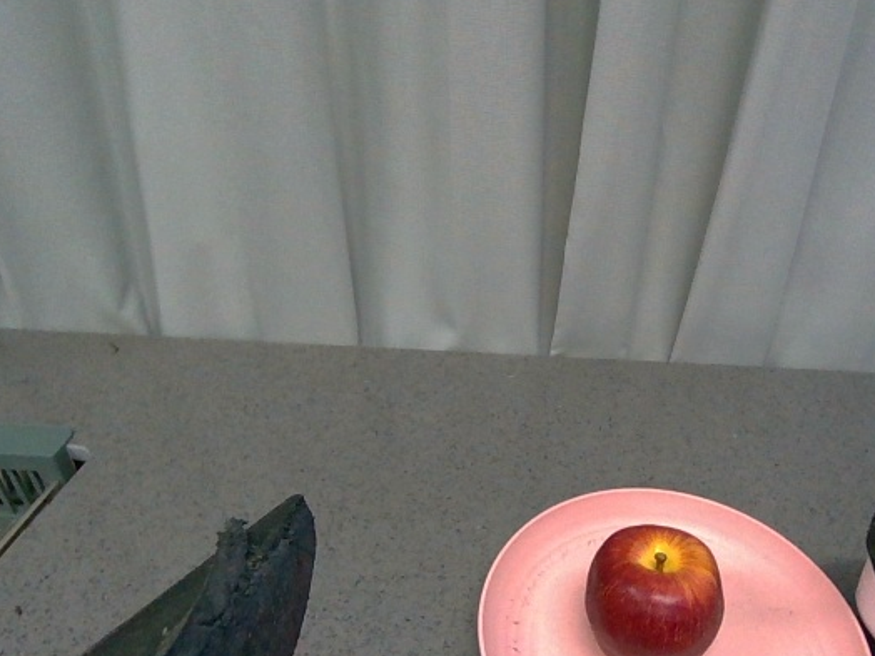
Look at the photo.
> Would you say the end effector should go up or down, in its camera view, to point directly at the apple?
down
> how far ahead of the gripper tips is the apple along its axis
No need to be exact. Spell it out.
one hundred seventy-one millimetres
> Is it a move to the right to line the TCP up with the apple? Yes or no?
yes
